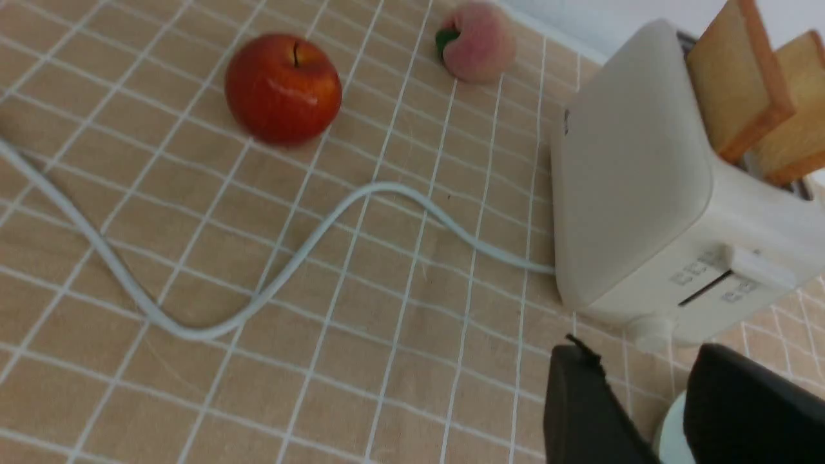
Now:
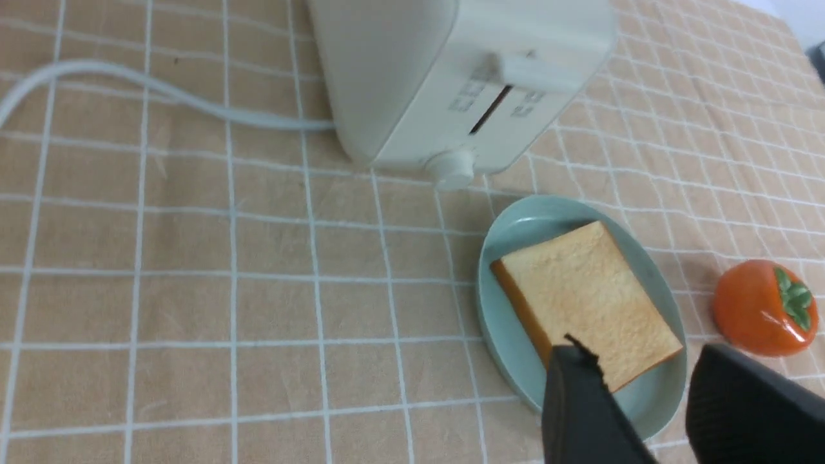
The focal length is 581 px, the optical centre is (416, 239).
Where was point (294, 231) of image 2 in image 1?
[506, 347]
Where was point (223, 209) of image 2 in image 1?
[460, 315]
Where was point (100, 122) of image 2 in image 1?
[392, 228]
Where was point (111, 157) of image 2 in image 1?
[394, 255]
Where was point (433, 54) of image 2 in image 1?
[670, 234]
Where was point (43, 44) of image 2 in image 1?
[368, 167]
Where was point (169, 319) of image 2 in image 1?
[408, 388]
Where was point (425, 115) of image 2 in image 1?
[646, 280]
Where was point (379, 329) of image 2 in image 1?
hidden
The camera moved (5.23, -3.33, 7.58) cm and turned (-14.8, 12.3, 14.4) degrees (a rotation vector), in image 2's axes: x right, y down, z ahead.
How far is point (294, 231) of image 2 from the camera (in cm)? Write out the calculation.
In image 1: (506, 347)
Lens distortion: small
With the camera's turn undone = (506, 347) rotated by (14.8, -12.3, -14.4) degrees = (386, 187)
Parallax in x = 386 - 294 = 92 px
Pixels from centre = 386 - 416 = -30 px
Depth = (focal length * move right - pixels from centre * move ahead) / parallax = (581 * 5.23 - (-30) * 7.58) / 92 = (3038.63 - (-227.4)) / 92 = 3266.03 / 92 = 35.5 cm
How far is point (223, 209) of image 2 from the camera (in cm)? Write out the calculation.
In image 1: (460, 315)
Lens distortion: small
With the camera's turn undone = (460, 315) rotated by (14.8, -12.3, -14.4) degrees = (334, 168)
Parallax in x = 334 - 223 = 111 px
Pixels from centre = 334 - 416 = -82 px
Depth = (focal length * move right - pixels from centre * move ahead) / parallax = (581 * 5.23 - (-82) * 7.58) / 111 = (3038.63 - (-621.56)) / 111 = 3660.19 / 111 = 33.0 cm
